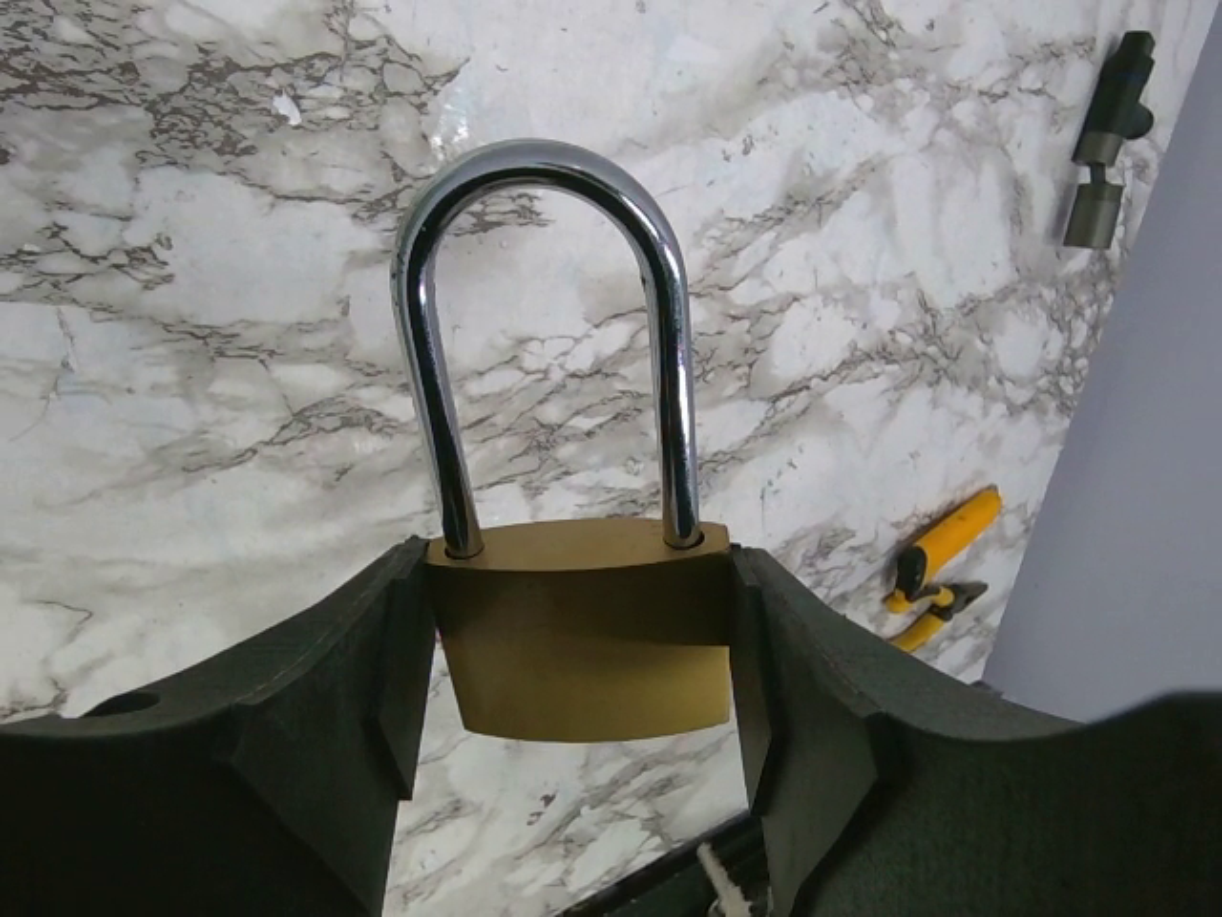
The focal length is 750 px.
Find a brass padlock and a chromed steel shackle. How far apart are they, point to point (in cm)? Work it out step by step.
Brass padlock: at (583, 629), depth ~ 14.0 cm
Chromed steel shackle: at (516, 163), depth ~ 11.3 cm
Offset in the image plane ~ 7.7 cm
Depth offset = 14.0 - 11.3 = 2.7 cm
Distance = sqrt(offset in the image plane**2 + depth offset**2) = sqrt(7.7**2 + 2.7**2) = 8.2 cm
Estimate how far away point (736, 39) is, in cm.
29.2
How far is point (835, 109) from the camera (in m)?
0.339
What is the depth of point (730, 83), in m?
0.298
